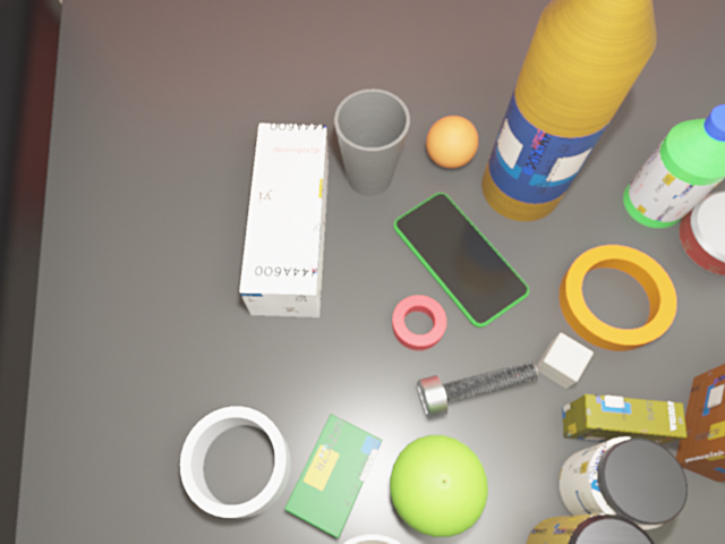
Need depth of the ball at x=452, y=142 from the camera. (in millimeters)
about 657 mm
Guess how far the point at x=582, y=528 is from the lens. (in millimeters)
about 446 mm
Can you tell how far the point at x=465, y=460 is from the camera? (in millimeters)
about 511 mm
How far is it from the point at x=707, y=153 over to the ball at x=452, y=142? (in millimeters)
about 234 mm
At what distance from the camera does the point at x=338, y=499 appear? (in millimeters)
about 543 mm
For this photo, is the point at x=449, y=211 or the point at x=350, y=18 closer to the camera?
the point at x=449, y=211
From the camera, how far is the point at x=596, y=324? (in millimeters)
about 608 mm
